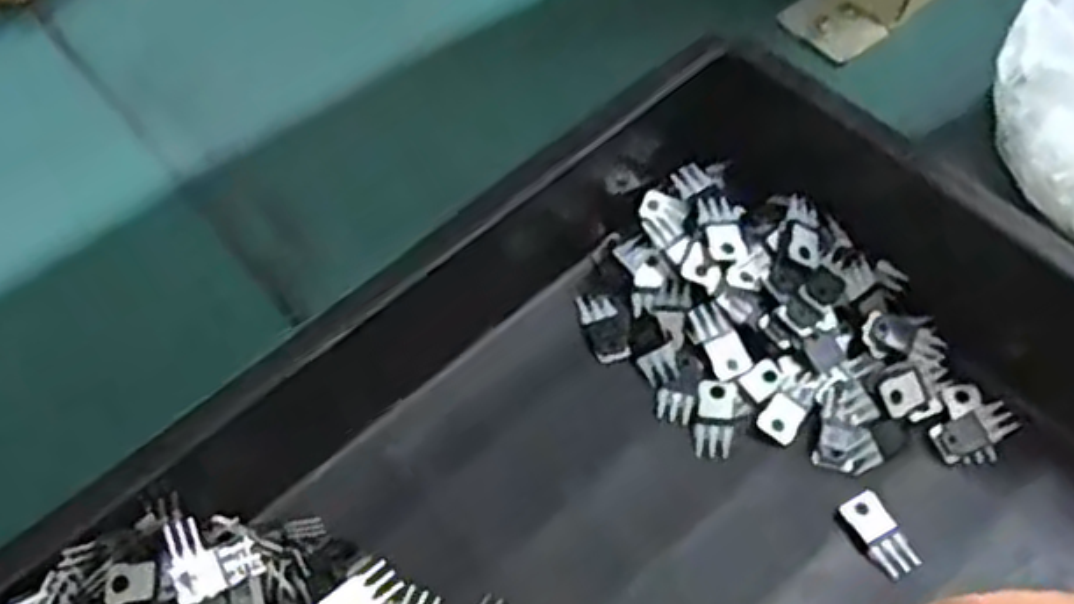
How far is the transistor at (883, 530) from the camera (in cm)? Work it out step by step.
Endpoints: (850, 497), (908, 575)
Real size ~ 3.8 cm
Size in pixels = sqrt((908 - 850)**2 + (575 - 497)**2) = 97 px
Focal length ~ 1120 px
Distance = focal length * real size / size in pixels = 1120 * 3.8 / 97 = 43.9 cm
